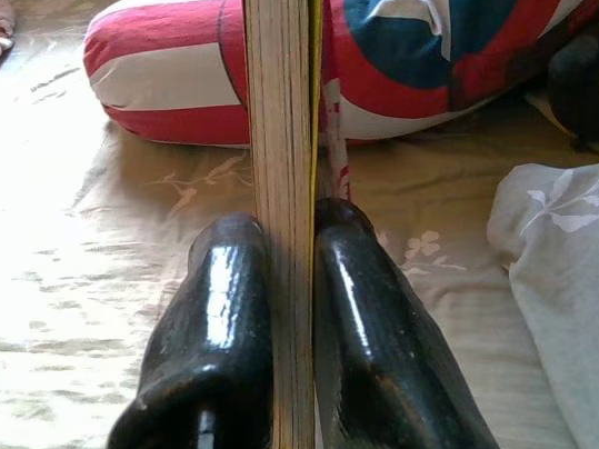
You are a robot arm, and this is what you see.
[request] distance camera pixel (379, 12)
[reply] The camera is 511 mm from pixel (379, 12).
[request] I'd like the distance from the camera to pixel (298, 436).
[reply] I'd estimate 102 mm.
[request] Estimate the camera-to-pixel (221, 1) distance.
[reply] Its depth is about 557 mm.
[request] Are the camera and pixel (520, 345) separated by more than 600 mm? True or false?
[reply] false
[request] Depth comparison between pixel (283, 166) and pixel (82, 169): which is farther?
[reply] I'd go with pixel (82, 169).
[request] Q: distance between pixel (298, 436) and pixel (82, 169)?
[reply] Approximately 676 mm.
